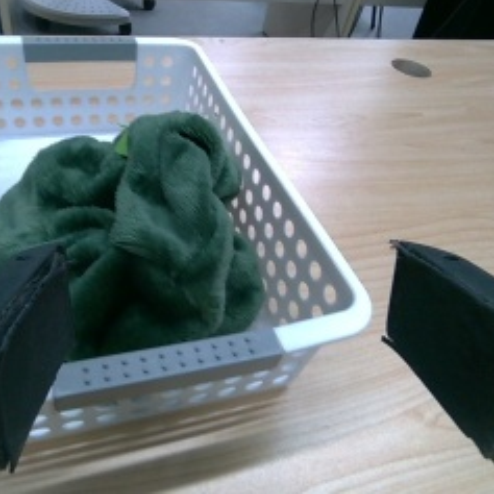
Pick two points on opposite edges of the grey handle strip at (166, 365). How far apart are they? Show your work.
True size ≈ 1.4 cm
Endpoints: (163, 349), (171, 388)
Apparent size = √((171 - 163)² + (388 - 349)²) = 40 px
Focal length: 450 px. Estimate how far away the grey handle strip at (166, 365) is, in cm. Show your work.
Depth = focal length · true size / apparent size = 450 · 1.4 / 40 = 15.8 cm
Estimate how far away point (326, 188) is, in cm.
35.6
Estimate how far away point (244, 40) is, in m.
0.538
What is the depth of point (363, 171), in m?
0.378
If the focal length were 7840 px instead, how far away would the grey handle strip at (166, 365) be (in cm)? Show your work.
Depth = focal length · true size / apparent size = 7840 · 1.4 / 40 = 274.4 cm
